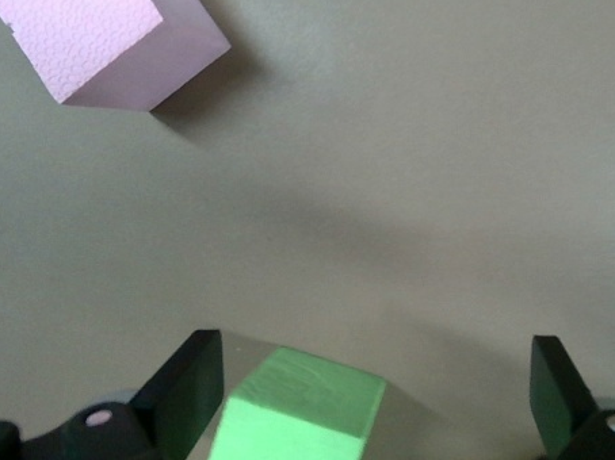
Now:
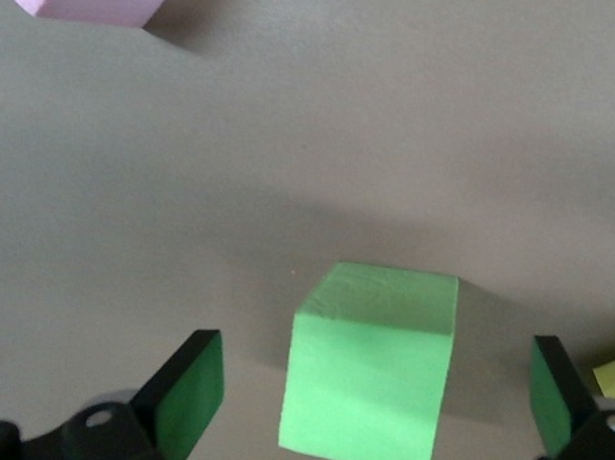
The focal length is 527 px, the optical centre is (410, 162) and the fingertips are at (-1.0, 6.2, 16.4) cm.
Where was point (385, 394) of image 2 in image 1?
out of view
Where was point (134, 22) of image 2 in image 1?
[143, 107]
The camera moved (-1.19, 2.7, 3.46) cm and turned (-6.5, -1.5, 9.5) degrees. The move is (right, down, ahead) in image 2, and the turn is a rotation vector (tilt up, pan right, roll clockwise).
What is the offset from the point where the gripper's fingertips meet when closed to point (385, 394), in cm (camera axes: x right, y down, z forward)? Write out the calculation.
Match in image 1: out of view, so can't triangulate
Estimated depth ≈ 19.2 cm
Right of the camera = (x - centre x) · depth / focal length = (385 - 410) · 19.2 / 527 = -0.9 cm
Down from the camera = (y - centre y) · depth / focal length = (394 - 162) · 19.2 / 527 = 8.5 cm
Offset = (right, down, depth) - fingertips = (-0.9, 8.5, 19.2) - (-1.0, 6.2, 16.4) = (0.1, 2.3, 2.8) cm
Would the fingertips close on that exact spot? no
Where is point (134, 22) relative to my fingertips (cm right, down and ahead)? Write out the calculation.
Match in image 1: (143, 107)
Lens distortion: small
Corrected for the turn = (143, 107) rotated by (6.5, 1.5, -9.5) degrees = (146, 91)
Disparity in y = 91 - 22 = 69 px
Pixels from centre = 91 - 162 = -71 px
Depth = (focal length · move down - pixels from centre · move ahead) / disparity = (527 · 2.7 - (-71) · 3.46) / 69 = (1422.9 - (-245.66)) / 69 = 1668.56 / 69 = 24.2 cm
Right of the camera = (x - centre x) · depth / focal length = (134 - 410) · 24.2 / 527 = -12.7 cm
Down from the camera = (y - centre y) · depth / focal length = (22 - 162) · 24.2 / 527 = -6.4 cm
Offset = (right, down, depth) - fingertips = (-12.7, -6.4, 24.2) - (-1.0, 6.2, 16.4) = (-11.7, -12.6, 7.8) cm
Would the fingertips close on that exact spot? no
